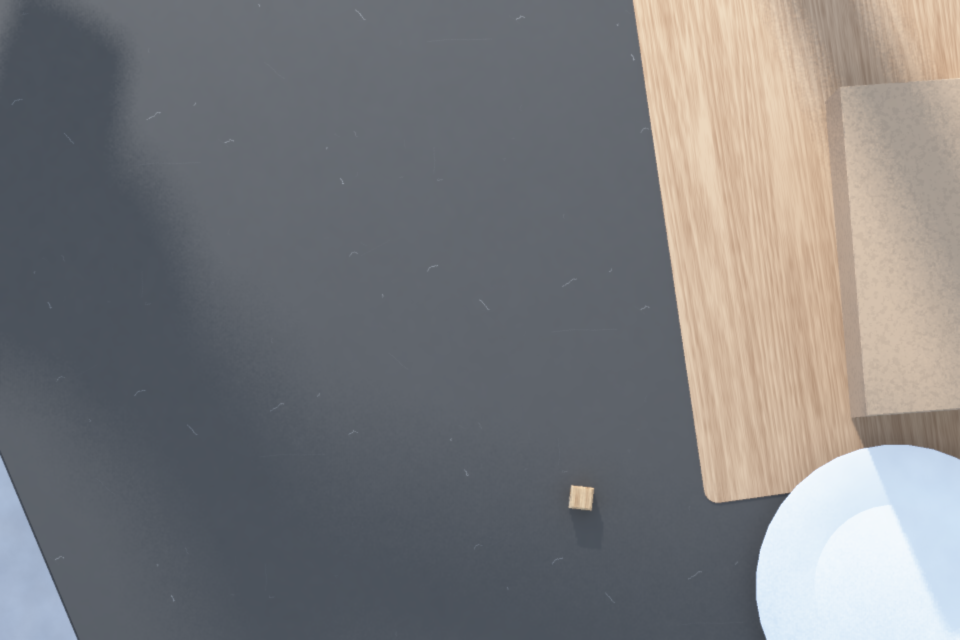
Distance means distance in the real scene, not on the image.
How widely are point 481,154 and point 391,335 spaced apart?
16.0cm

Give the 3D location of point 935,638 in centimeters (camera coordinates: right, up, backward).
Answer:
(35.7, -25.0, -222.4)

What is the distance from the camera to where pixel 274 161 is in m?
2.246

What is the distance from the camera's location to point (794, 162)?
2.246m

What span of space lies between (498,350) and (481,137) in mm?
169

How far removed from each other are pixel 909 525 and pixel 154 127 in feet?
2.210

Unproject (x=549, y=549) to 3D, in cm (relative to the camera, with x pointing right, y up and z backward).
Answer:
(5.5, -18.1, -223.2)

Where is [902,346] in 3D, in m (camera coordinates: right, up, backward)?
(0.320, -0.020, -2.146)

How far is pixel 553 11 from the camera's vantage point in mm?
2253

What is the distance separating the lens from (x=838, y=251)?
2234mm

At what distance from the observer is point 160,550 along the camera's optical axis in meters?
2.231

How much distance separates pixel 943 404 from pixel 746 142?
0.268 meters

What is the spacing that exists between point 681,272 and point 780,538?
223 mm

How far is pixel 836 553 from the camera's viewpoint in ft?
7.306

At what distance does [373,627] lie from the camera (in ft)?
7.312

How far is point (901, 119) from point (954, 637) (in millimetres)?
411

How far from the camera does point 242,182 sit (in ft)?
7.367

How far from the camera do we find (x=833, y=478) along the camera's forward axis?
2.220 meters
